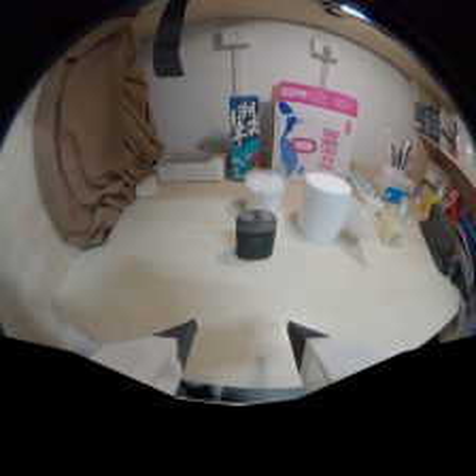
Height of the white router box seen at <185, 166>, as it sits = 6.2 cm.
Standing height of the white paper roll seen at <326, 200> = 10.5 cm.
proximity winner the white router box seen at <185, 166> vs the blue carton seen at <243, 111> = The blue carton.
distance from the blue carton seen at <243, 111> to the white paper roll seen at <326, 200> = 28.2 cm.
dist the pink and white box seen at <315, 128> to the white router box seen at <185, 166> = 35.2 cm.
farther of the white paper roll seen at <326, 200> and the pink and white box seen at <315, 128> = The pink and white box.
